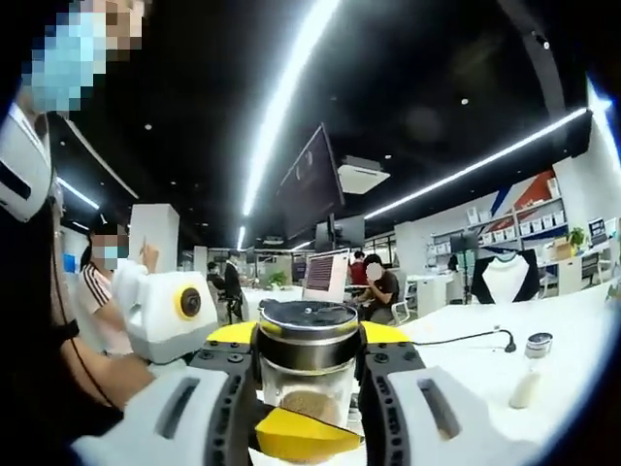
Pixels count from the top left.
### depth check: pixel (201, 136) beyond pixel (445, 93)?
Yes

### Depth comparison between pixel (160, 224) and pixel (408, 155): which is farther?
That's pixel (160, 224).

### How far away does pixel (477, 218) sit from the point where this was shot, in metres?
Somewhere near 3.69m.

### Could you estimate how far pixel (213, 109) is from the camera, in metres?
Approximately 1.80m.

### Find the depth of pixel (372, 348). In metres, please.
Pixel (372, 348) sits about 0.08m away.

